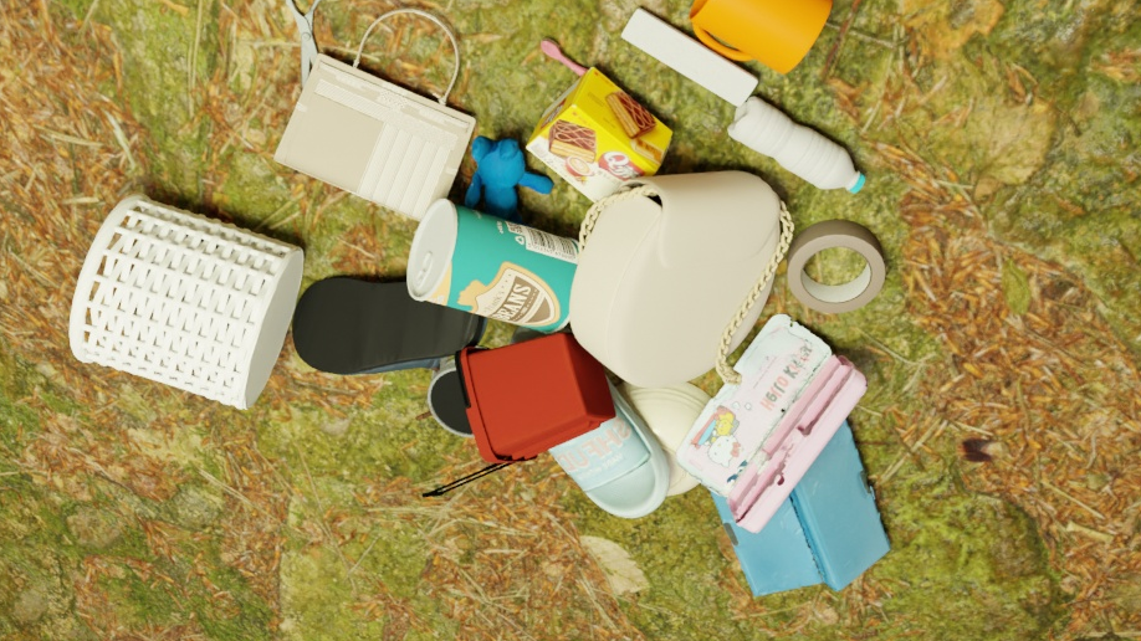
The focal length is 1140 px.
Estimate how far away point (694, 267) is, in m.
1.035
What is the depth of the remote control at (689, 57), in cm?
105.4
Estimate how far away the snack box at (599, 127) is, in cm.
108.8
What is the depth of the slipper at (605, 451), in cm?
123.1
